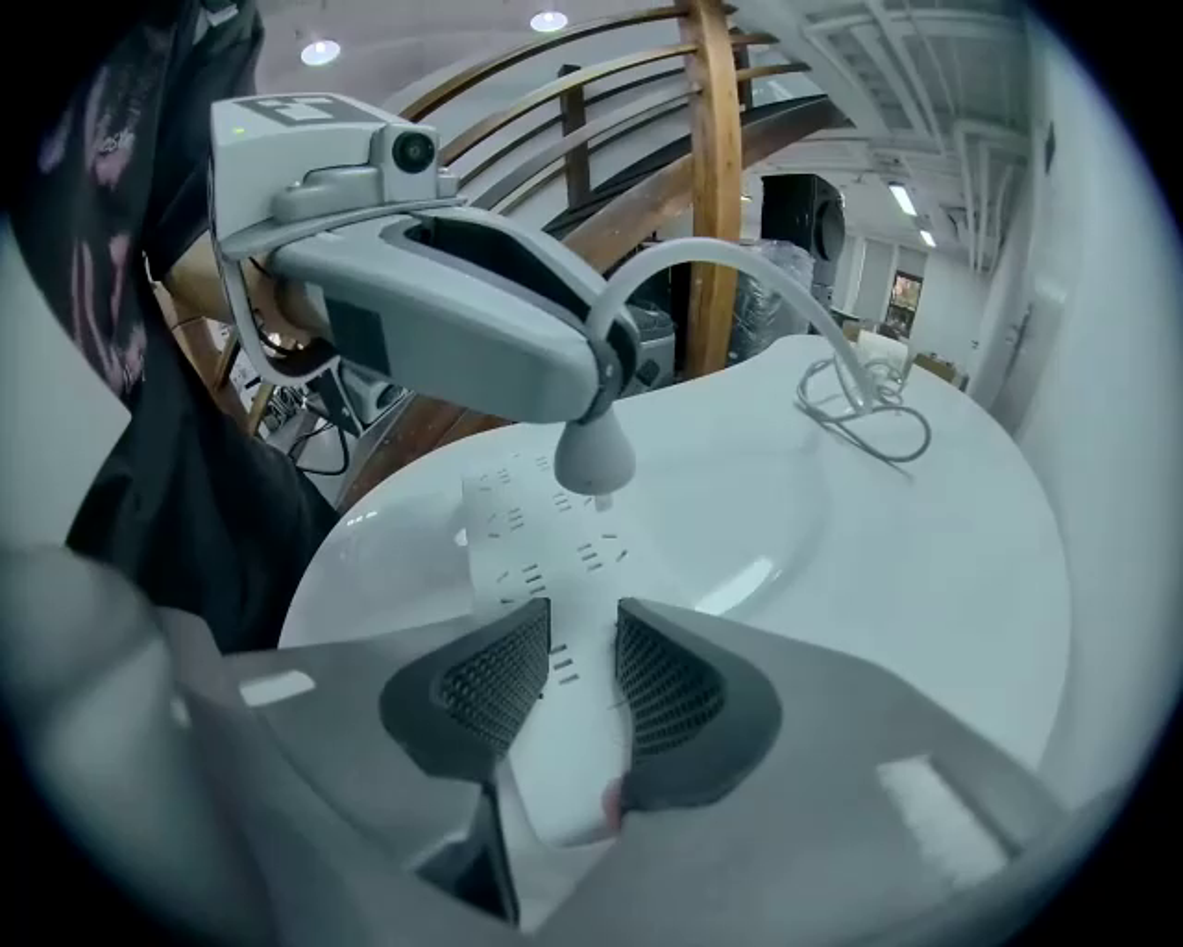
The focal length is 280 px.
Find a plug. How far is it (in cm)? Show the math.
Position in the image: (594, 454)
Opposite edges: (555, 475), (628, 439)
Size in pixels = √((628 - 555)² + (475 - 439)²) = 81 px
Physical size ≈ 3.1 cm
Depth = focal length · physical size / size in pixels = 280 · 3.1 / 81 = 10.7 cm
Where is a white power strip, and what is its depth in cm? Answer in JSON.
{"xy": [536, 555], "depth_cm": 12.8}
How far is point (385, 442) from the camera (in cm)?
102.4
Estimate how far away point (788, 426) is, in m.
0.258
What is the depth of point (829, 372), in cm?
37.5
